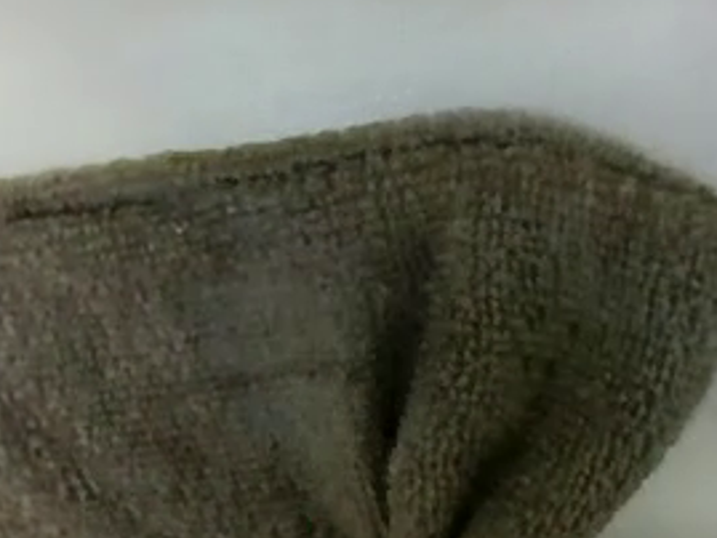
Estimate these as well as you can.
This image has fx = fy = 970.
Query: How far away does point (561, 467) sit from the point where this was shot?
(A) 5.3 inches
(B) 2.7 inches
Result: (A)
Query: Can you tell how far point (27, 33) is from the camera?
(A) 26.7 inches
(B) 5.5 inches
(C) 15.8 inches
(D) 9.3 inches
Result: (B)
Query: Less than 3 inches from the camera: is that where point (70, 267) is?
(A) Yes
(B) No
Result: (B)
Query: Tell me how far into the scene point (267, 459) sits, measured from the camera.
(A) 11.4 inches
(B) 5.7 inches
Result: (B)
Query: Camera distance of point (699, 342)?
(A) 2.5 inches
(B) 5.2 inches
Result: (B)
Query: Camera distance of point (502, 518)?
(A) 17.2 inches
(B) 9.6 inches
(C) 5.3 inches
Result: (C)
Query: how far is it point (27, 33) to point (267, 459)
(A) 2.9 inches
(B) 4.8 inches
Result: (A)
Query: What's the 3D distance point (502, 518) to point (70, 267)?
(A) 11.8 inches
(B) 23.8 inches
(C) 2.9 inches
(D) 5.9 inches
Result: (C)
